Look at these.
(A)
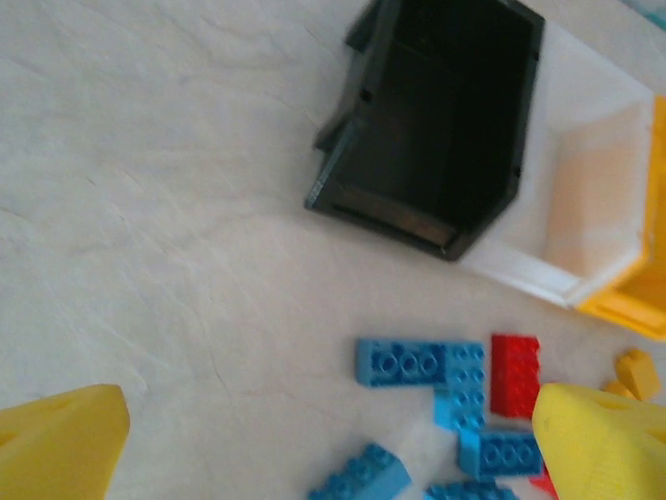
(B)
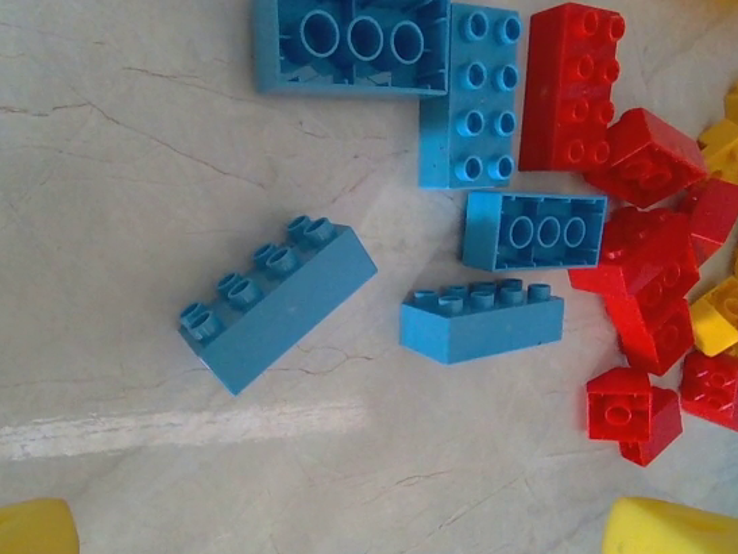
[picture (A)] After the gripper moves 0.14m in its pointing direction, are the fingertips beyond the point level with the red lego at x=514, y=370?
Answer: No
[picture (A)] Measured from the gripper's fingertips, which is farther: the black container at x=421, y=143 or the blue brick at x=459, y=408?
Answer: The black container
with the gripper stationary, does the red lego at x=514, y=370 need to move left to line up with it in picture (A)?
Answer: Yes
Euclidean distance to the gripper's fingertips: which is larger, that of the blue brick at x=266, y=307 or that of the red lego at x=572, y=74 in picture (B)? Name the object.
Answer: The red lego
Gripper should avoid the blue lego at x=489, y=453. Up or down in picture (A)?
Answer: Up
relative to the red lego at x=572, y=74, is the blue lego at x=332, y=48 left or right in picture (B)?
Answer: Left
